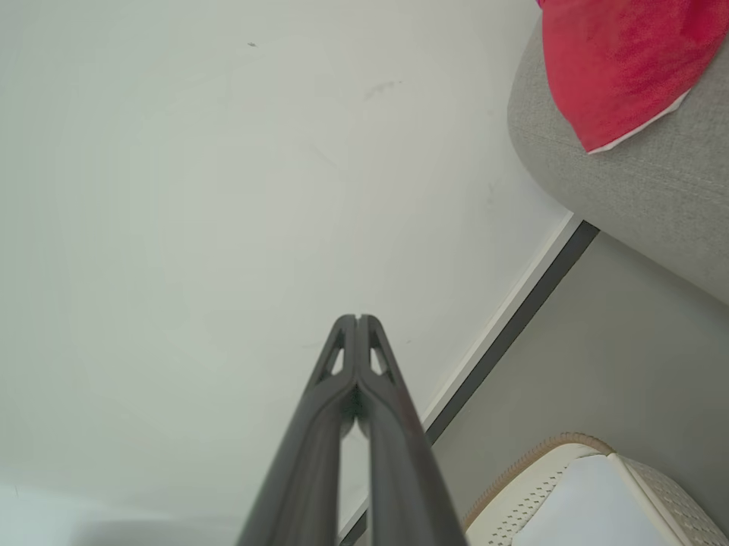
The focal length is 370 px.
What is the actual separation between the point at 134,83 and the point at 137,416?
585 mm

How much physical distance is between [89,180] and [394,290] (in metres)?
0.472

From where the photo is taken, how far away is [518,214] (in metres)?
0.598

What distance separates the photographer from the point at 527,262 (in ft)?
2.094

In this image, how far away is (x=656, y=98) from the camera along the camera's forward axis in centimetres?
20.0

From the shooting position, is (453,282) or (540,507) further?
(453,282)

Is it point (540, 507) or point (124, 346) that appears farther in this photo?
point (124, 346)

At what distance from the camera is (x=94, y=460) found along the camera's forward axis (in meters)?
0.731

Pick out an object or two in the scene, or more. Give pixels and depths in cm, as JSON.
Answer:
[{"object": "clothing", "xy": [625, 58], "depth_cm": 20.2}]

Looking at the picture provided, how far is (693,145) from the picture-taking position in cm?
19.2

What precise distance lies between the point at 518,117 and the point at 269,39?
308 mm

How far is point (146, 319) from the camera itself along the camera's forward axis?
60.5cm

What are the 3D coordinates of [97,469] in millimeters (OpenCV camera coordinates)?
(-577, 422, 741)

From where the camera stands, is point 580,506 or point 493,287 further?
point 493,287

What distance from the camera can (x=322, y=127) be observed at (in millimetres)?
511

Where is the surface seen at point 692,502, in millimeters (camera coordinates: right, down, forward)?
(349, 243, 358)

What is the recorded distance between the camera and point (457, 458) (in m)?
0.740

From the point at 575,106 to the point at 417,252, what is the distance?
1.229 ft
